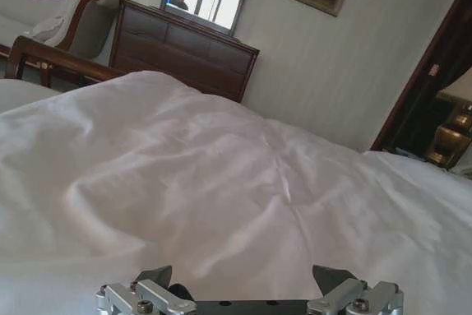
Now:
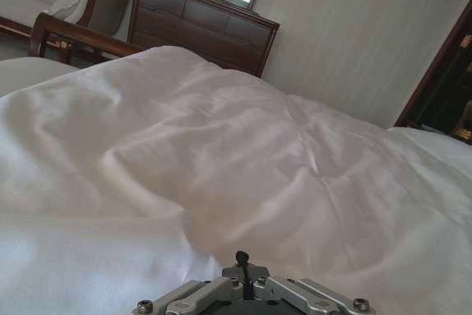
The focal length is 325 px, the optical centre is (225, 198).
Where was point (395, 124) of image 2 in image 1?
[370, 148]
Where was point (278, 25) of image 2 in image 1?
[258, 51]
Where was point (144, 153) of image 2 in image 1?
[111, 185]
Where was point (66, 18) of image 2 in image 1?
[46, 41]
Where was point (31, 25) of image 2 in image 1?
[10, 47]
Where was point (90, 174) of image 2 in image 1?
[50, 210]
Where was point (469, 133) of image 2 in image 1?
[441, 157]
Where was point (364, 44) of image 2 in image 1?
[340, 71]
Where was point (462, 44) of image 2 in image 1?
[431, 73]
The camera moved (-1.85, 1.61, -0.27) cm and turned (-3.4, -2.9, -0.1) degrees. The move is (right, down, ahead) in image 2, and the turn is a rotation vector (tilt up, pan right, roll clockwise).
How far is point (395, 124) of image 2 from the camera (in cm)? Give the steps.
Same point in image 1: (370, 148)
Lens distortion: small
Corrected for the turn = (370, 148) rotated by (3.4, 2.9, 0.1) degrees = (392, 127)
Parallax in x = 392 - 395 = -3 px, too small to triangulate
Depth ≈ 338.9 cm
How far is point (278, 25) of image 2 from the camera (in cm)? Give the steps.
Same point in image 1: (258, 51)
Lens distortion: small
Corrected for the turn = (258, 51) rotated by (3.4, 2.9, 0.1) degrees = (276, 26)
Parallax in x = 276 - 278 = -2 px, too small to triangulate
Depth ≈ 260.8 cm
